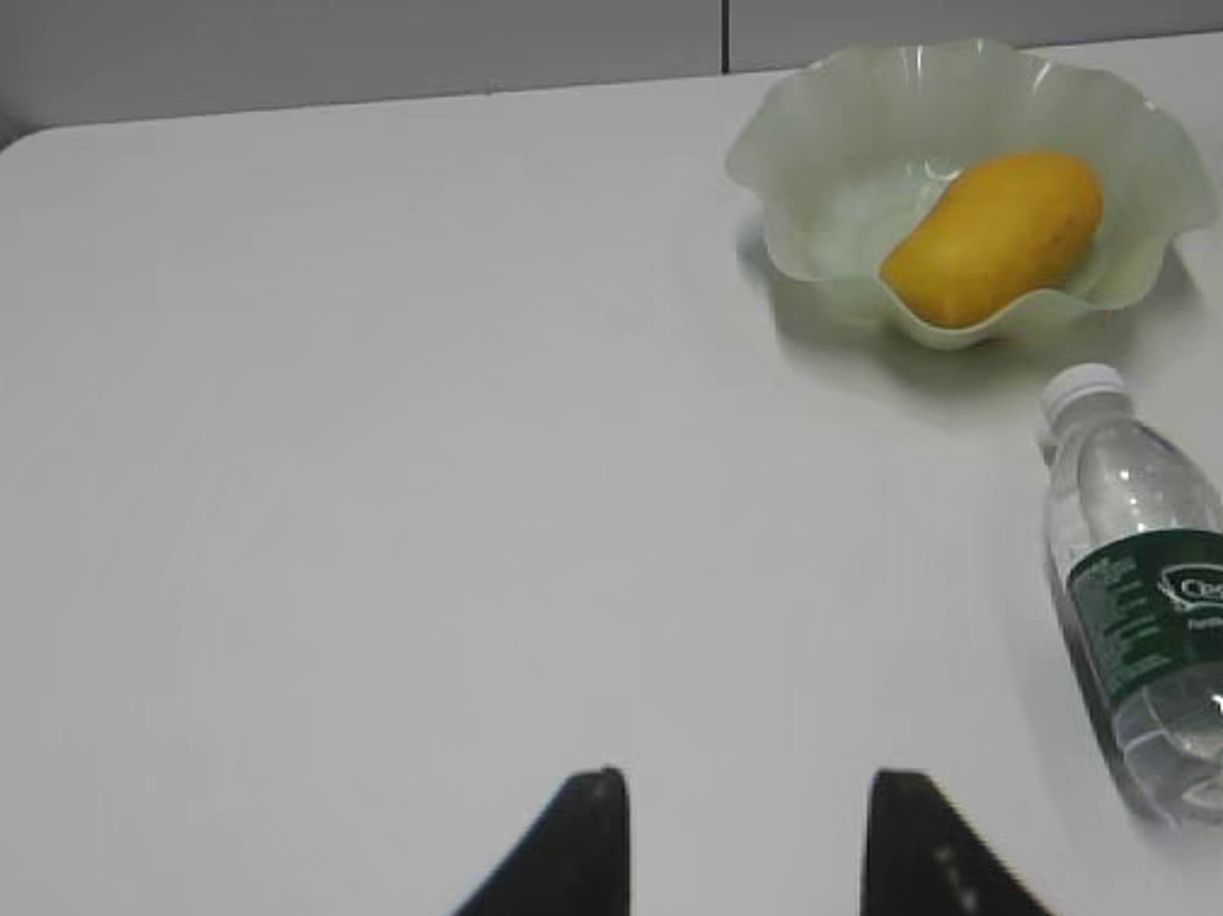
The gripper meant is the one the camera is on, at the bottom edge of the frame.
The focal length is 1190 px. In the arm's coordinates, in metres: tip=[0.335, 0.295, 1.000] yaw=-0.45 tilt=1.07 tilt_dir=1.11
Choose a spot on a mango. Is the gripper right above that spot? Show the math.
Mango: pixel (1011, 229)
Spot straight below the gripper: below the image
Error right in the image ≈ 0.123 m
Error up in the image ≈ 0.374 m
Image right, in the arm's axes = (cos(yaw), sin(yaw)) = (cos(-0.45), sin(-0.45)) = (0.900, -0.435)
Image up, in the arm's axes = (-sin(yaw), cos(yaw)) = (0.435, 0.900)
Move = error right · image right + error up · image up = 0.123 · (0.900, -0.435) + 0.374 · (0.435, 0.900) = (0.273, 0.283) m
Target = tip + move = (0.335, 0.295) + (0.273, 0.283) = (0.608, 0.578) m
Length of the move = √(0.273² + 0.283²) = 0.393 m
Lined up (within 0.02 m)? 0.393 ≥ 0.02, so no
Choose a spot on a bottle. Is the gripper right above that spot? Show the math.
Bottle: pixel (1219, 728)
Spot straight below the gripper: below the image
Error right in the image ≈ 0.150 m
Error up in the image ≈ 0.136 m
Image right, in the arm's axes = (cos(yaw), sin(yaw)) = (cos(-0.45), sin(-0.45)) = (0.900, -0.435)
Image up, in the arm's axes = (-sin(yaw), cos(yaw)) = (0.435, 0.900)
Move = error right · image right + error up · image up = 0.150 · (0.900, -0.435) + 0.136 · (0.435, 0.900) = (0.194, 0.057) m
Target = tip + move = (0.335, 0.295) + (0.194, 0.057) = (0.529, 0.352) m
Length of the move = √(0.194² + 0.057²) = 0.202 m
Lined up (within 0.02 m)? 0.202 ≥ 0.02, so no
